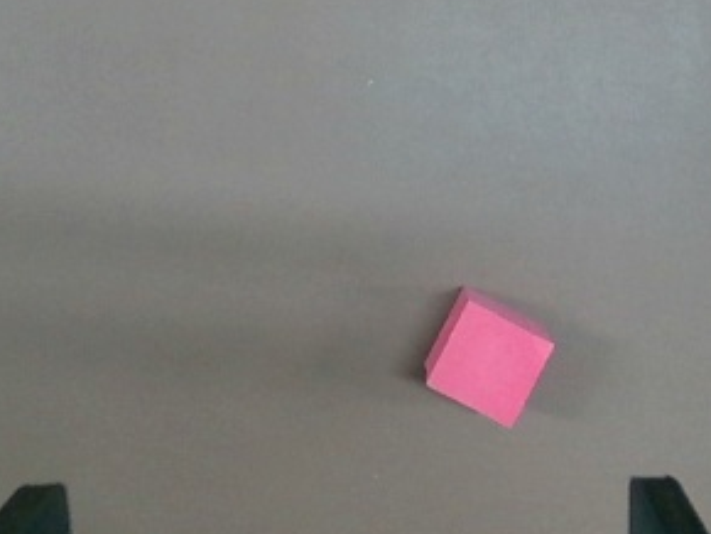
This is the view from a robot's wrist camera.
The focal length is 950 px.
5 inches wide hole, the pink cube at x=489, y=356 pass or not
Yes
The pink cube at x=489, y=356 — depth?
57.8 centimeters
